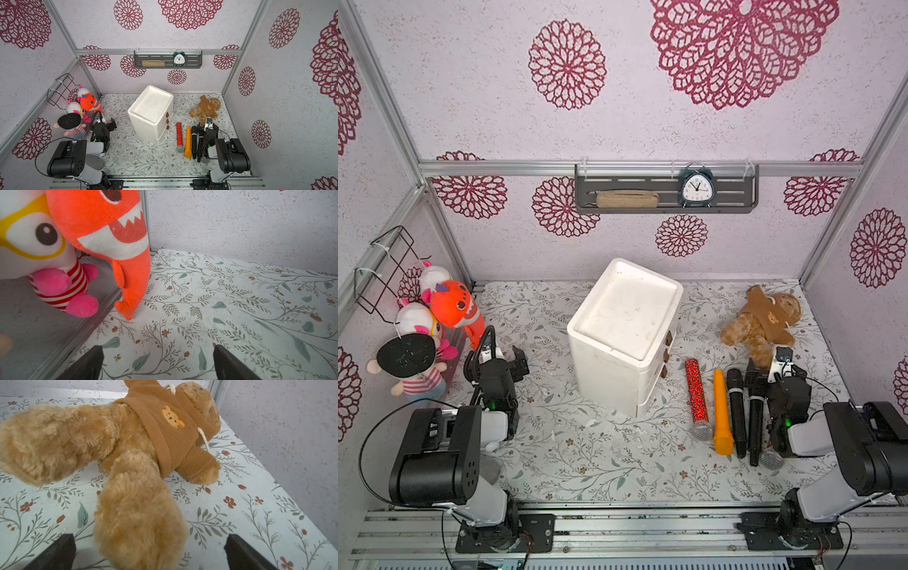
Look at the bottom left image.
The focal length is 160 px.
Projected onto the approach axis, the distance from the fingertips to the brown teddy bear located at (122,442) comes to 11.2 cm.
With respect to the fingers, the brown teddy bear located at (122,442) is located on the left.
